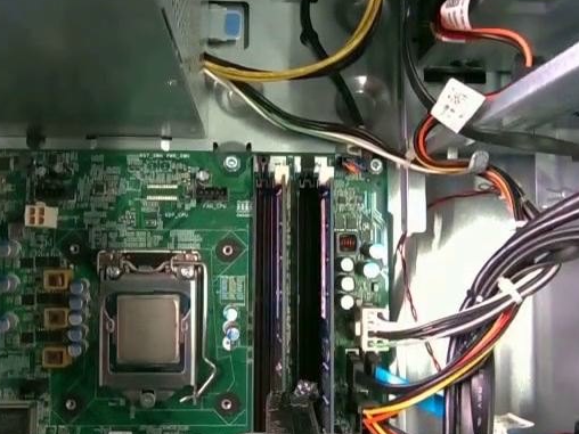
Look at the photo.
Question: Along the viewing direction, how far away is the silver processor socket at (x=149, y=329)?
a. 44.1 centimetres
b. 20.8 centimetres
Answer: b.

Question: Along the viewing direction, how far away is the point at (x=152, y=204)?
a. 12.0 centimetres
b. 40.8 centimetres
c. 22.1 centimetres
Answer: c.

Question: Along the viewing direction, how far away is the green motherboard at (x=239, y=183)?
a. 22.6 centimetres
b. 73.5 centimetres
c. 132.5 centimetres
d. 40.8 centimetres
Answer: a.

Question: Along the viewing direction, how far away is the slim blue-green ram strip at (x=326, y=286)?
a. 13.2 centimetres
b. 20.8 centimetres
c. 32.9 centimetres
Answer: b.

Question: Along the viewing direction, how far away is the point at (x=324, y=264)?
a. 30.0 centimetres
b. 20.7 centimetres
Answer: b.

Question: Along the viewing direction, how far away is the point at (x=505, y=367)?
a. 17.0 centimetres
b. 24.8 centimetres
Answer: b.

